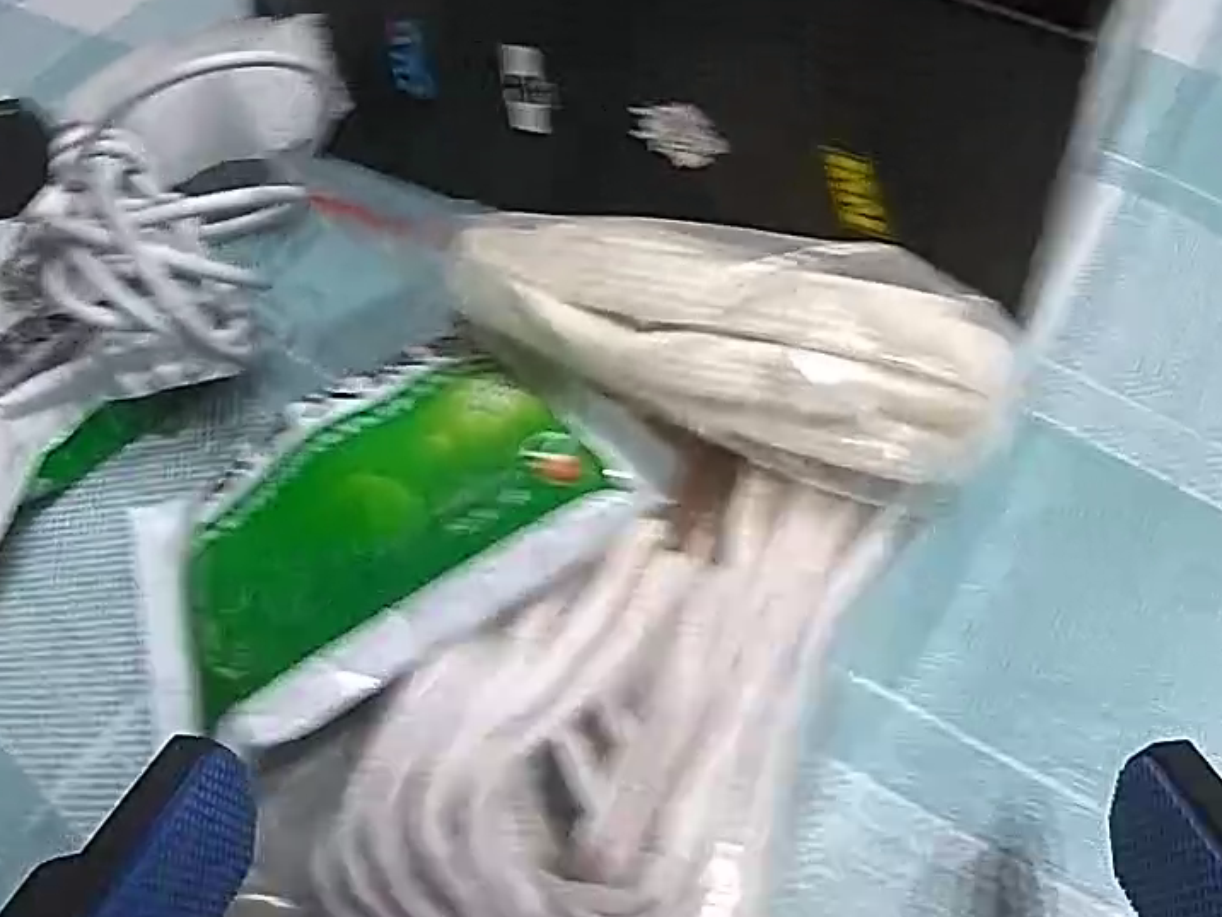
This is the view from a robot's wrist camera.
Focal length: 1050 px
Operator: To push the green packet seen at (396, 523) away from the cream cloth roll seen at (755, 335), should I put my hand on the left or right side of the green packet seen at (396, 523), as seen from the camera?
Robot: right
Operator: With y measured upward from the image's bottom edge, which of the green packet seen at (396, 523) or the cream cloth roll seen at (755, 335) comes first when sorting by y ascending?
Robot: the green packet
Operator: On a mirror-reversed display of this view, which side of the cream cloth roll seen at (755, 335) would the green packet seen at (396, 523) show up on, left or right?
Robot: right
